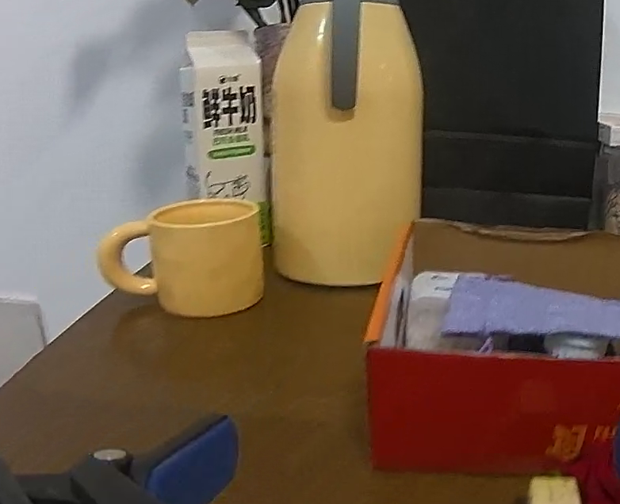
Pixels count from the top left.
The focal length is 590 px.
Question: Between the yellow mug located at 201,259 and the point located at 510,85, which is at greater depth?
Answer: The point located at 510,85

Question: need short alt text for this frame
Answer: Yellow mug and jug on a brown table

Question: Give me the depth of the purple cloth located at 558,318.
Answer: About 30.9 cm

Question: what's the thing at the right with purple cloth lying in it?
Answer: It's an open red cardboard box.

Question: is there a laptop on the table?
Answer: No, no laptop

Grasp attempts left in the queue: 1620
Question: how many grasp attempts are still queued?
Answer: 1620 grasp attempts

